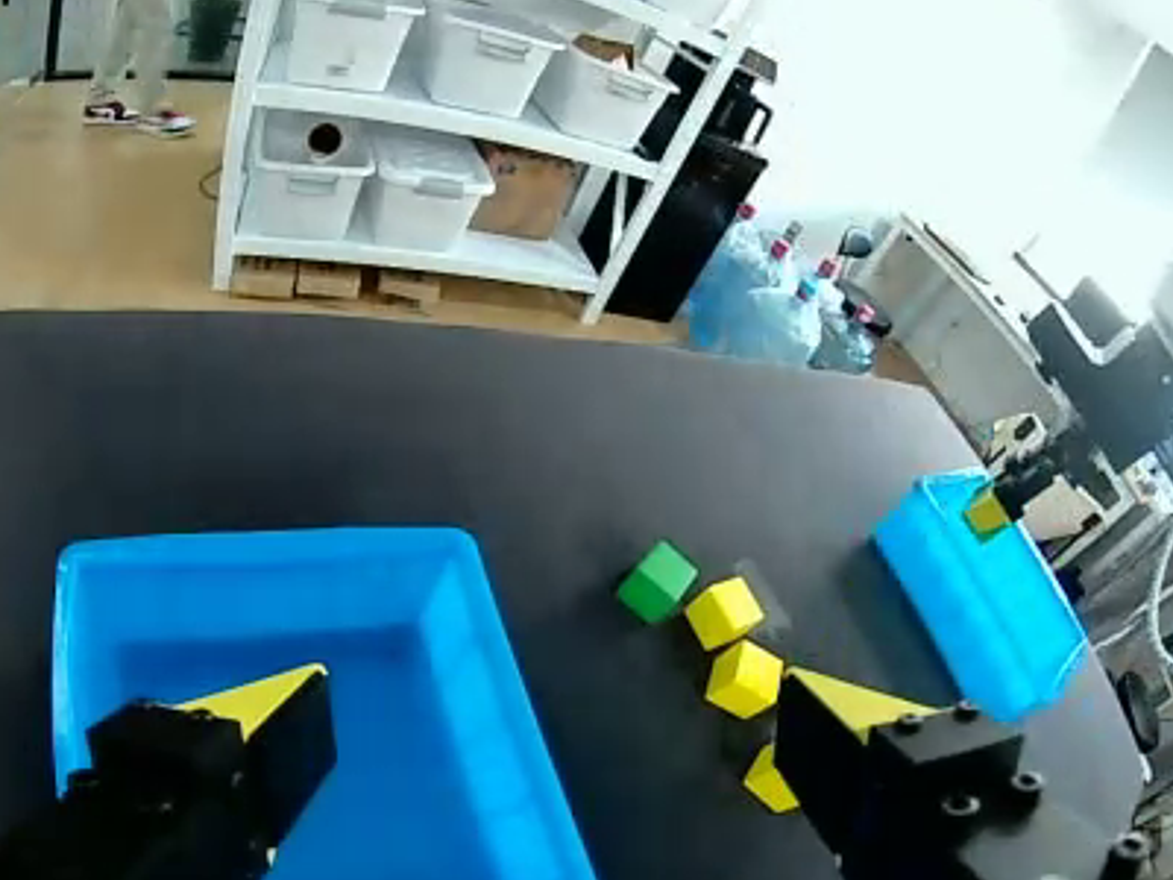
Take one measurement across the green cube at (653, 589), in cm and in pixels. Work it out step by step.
Actual size ≈ 4.3 cm
Edges: (634, 609), (685, 557)
Apparent size = √((685 − 634)² + (609 − 557)²) = 73 px
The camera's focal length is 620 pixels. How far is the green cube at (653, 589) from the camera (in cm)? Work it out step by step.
Distance from the camera = focal length × actual size / apparent size = 620 × 4.3 / 73 = 36.5 cm
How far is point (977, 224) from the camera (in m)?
2.700
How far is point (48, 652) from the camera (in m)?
0.198
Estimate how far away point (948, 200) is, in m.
2.605
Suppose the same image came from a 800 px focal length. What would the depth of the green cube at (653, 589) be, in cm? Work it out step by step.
Distance from the camera = focal length × actual size / apparent size = 800 × 4.3 / 73 = 47.1 cm
